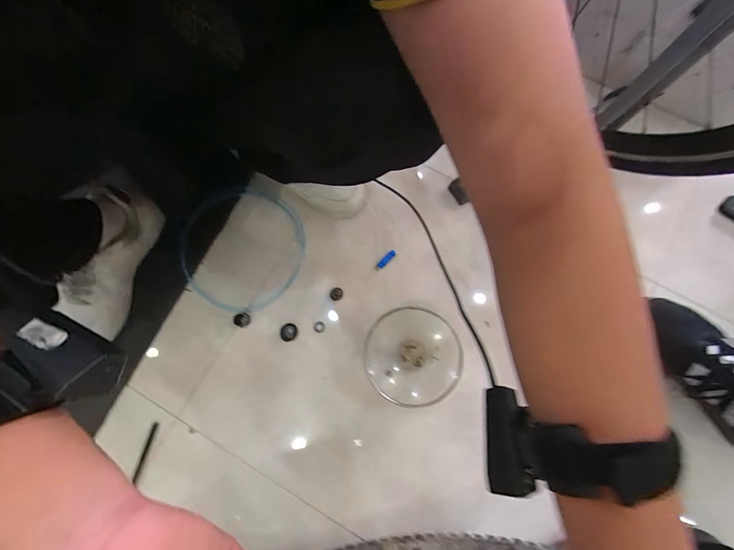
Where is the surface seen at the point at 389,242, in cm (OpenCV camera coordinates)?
(4.0, -5.8, 59.4)

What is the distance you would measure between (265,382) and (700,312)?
0.745m

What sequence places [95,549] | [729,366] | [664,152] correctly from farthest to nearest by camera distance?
1. [664,152]
2. [729,366]
3. [95,549]

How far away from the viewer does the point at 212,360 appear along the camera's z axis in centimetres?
56.0

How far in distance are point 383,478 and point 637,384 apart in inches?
17.90

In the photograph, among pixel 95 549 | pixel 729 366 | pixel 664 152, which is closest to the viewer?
pixel 95 549

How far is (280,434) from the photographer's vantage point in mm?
532

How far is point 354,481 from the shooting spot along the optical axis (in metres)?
0.526

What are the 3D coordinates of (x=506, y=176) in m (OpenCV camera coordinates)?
(0.078, -0.055, 0.186)

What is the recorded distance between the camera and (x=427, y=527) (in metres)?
0.496

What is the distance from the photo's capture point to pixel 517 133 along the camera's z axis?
17.5 cm

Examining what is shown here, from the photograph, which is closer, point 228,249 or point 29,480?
point 29,480

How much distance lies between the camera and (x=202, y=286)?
585mm

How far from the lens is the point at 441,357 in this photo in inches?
20.77

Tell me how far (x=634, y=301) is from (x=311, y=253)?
49.0cm

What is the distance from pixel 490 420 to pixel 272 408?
399 mm

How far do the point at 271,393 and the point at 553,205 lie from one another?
1.635ft

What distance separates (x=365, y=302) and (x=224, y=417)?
293mm

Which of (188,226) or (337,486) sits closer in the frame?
(337,486)

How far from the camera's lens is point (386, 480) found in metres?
0.527

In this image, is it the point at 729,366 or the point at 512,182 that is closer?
the point at 512,182

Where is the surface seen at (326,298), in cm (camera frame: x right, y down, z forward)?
(-7.1, 4.1, 57.9)

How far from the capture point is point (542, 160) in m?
0.178
